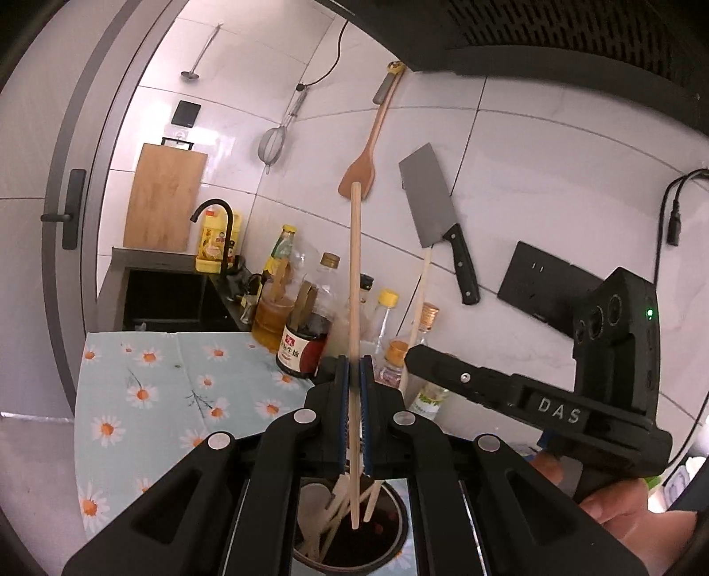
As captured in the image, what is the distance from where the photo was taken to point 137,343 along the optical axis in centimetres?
41.9

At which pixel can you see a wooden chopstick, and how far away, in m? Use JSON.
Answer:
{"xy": [355, 284], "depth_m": 0.132}

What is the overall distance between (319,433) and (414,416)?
30 mm

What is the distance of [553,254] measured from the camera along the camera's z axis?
0.302 meters

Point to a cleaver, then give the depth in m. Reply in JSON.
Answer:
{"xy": [434, 222], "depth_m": 0.428}

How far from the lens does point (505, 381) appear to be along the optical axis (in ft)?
0.361

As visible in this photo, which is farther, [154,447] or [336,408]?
[154,447]

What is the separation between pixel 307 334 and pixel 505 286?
1.194 feet

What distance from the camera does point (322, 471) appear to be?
6.5 centimetres

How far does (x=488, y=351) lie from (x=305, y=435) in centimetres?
36.7

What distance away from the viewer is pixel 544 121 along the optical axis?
0.288 m

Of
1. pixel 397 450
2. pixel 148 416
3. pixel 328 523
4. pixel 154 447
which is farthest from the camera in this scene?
pixel 148 416

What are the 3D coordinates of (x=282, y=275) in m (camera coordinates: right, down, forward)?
(-0.163, -0.047, 0.585)

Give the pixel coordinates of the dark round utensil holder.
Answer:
(390, 545)

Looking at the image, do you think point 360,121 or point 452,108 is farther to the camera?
point 360,121

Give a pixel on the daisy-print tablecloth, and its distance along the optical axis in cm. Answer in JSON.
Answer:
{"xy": [177, 381], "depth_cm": 39.1}

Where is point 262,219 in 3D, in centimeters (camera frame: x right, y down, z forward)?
(-33.7, -27.6, 90.8)

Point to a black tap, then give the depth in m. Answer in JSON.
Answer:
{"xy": [228, 235], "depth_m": 0.820}

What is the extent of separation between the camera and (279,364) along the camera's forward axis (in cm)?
55.6

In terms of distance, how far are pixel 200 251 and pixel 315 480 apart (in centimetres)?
92.0

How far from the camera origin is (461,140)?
1.305ft

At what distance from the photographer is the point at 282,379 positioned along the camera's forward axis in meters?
0.526
